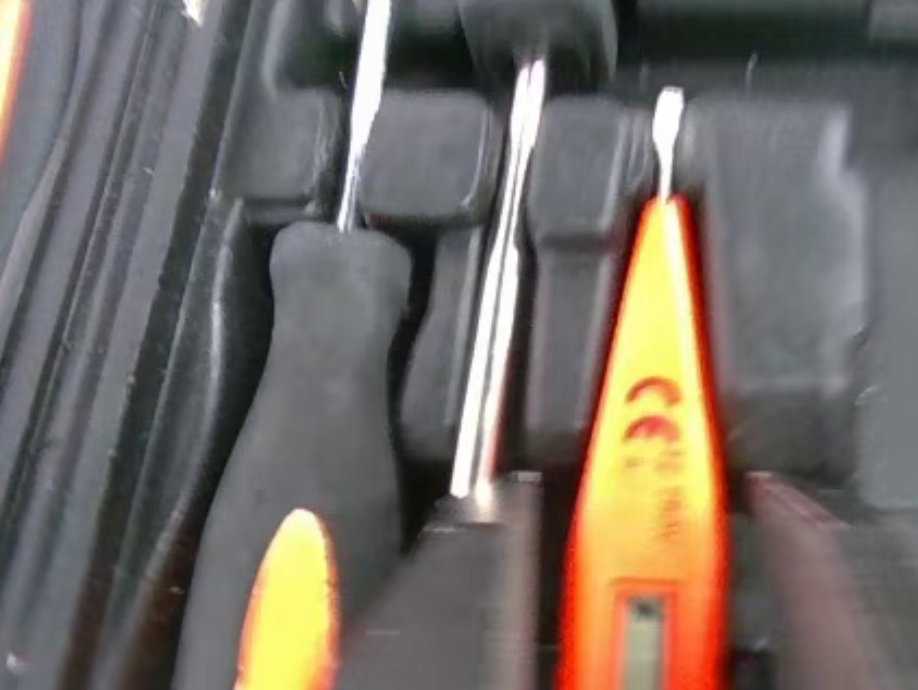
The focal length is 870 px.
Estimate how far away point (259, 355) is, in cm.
10.8
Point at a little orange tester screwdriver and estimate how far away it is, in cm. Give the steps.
Position in the image: (627, 584)
Edge pixels: (577, 513), (727, 528)
Size in pixels = sqrt((727 - 577)^2 + (528 - 513)^2) = 151 px
Actual size ≈ 1.6 cm
Distance from the camera = focal length * actual size / size in pixels = 870 * 1.6 / 151 = 9.2 cm
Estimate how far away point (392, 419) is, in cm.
10.4
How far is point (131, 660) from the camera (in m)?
0.094
